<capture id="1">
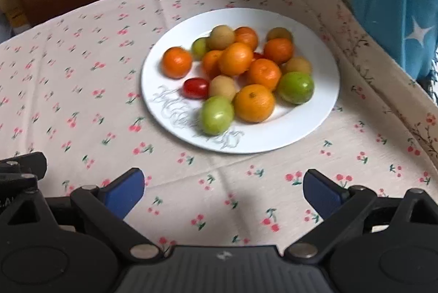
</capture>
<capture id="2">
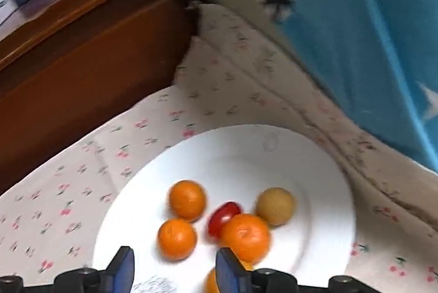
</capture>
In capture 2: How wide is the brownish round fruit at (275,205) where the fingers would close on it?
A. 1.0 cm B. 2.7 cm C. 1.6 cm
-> B
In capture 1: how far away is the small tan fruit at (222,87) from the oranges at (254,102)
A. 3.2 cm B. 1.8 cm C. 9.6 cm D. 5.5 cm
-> A
